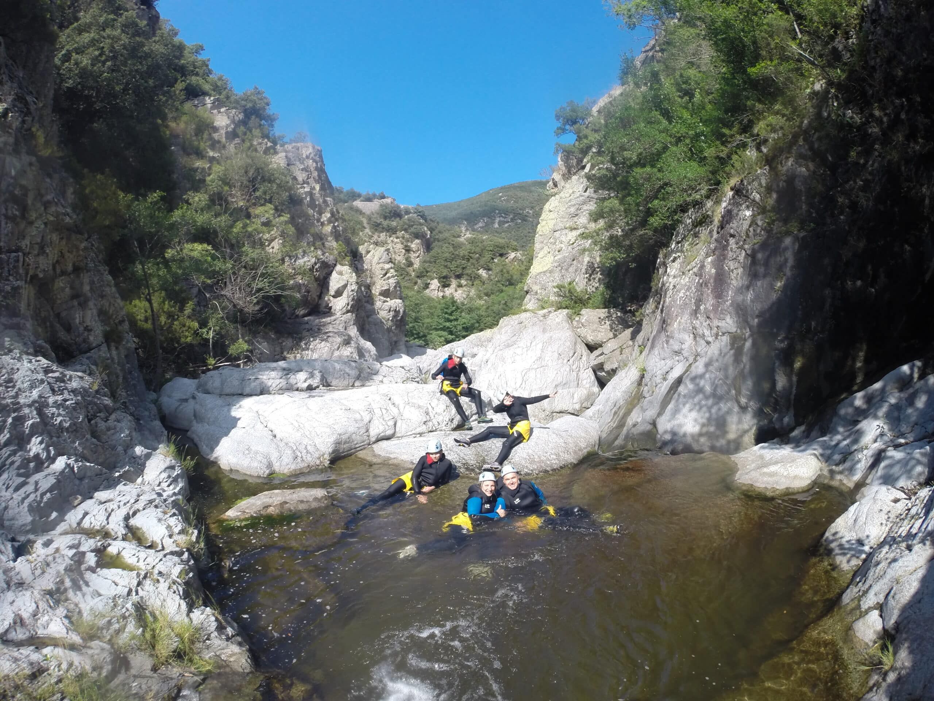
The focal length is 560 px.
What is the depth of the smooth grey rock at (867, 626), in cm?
441.0
